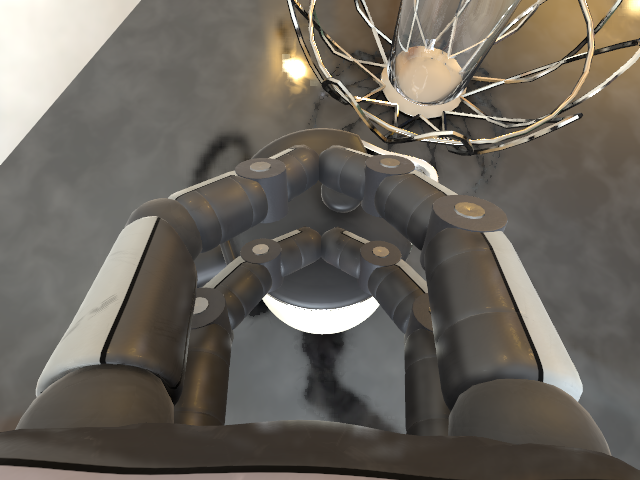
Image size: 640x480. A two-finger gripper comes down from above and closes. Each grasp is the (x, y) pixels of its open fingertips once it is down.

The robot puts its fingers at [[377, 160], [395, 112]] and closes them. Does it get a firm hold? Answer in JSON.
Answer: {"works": true}

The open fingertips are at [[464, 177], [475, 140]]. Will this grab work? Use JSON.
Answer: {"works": false, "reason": "slips"}

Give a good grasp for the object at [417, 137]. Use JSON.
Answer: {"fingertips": [[382, 151], [396, 123]]}

